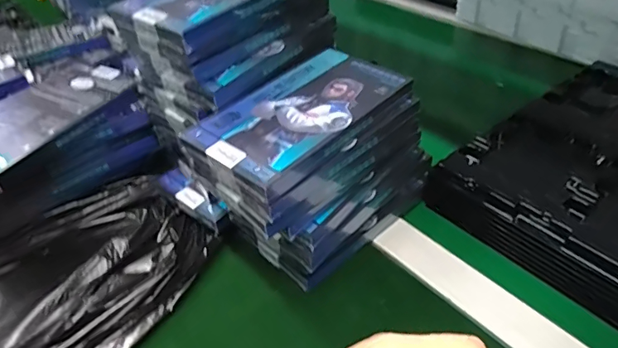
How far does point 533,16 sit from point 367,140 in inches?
19.01

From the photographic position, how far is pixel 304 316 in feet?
1.283

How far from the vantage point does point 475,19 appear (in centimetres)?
79.0

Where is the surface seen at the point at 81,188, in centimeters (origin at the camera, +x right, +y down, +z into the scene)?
(-21.7, 1.4, 45.9)

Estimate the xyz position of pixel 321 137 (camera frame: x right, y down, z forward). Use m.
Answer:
(0.009, -0.026, 0.343)

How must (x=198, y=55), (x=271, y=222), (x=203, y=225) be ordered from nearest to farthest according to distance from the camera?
1. (x=271, y=222)
2. (x=198, y=55)
3. (x=203, y=225)

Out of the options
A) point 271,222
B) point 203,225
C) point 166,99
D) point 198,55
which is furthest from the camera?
point 203,225

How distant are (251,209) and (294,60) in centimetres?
15.1

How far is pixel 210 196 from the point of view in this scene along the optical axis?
443mm

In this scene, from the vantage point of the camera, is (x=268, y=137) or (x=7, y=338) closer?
(x=268, y=137)

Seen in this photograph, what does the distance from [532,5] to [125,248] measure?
24.83 inches

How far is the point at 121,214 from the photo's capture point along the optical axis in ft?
1.544

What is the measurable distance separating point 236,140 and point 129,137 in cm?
18.0

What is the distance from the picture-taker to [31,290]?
41.8cm

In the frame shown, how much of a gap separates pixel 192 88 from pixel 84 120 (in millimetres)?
114

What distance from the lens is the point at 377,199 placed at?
1.371 feet

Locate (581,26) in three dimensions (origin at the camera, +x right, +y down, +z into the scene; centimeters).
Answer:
(37.0, -20.0, 65.4)

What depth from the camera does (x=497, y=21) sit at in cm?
75.9

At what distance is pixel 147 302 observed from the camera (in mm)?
391

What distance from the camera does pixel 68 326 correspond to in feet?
1.228

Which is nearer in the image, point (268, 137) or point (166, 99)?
point (268, 137)

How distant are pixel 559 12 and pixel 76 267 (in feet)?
2.210

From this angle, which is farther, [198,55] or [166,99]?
[166,99]
